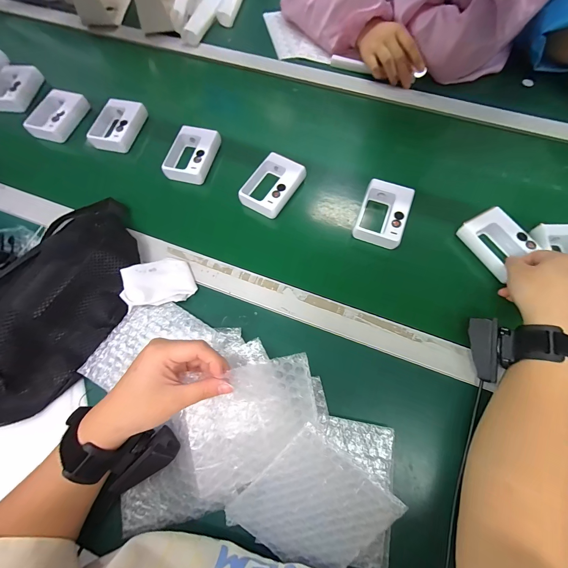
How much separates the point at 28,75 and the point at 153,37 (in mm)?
246

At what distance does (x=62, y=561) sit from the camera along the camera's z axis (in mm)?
246

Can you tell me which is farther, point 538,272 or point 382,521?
point 538,272

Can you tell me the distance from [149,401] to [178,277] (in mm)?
179

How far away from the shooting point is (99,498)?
0.278m

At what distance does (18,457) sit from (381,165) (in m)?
0.849

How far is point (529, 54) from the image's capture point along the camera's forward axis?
489 mm

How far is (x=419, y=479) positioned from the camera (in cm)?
29.3

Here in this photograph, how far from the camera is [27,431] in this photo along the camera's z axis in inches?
13.47

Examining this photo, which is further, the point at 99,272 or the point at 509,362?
the point at 99,272

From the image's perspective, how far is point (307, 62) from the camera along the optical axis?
1.813 ft

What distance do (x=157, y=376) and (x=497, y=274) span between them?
0.425 m

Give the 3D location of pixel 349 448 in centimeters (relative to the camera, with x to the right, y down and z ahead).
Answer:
(6.9, 17.4, 29.4)

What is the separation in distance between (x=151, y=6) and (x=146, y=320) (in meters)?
0.602

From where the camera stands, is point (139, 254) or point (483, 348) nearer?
point (483, 348)

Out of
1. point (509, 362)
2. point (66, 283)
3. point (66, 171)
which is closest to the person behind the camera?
point (509, 362)

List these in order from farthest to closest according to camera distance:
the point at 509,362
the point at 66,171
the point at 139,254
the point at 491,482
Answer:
the point at 66,171, the point at 139,254, the point at 509,362, the point at 491,482

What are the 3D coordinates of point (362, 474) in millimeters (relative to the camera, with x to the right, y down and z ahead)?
(72, 176, 256)

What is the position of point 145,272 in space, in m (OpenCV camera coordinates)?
(-0.178, -0.014, 0.356)

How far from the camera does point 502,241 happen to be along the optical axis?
385 millimetres

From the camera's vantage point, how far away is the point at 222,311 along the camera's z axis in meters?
0.365

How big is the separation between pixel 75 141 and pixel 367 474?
0.737 meters

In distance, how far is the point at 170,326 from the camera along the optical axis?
1.136 feet
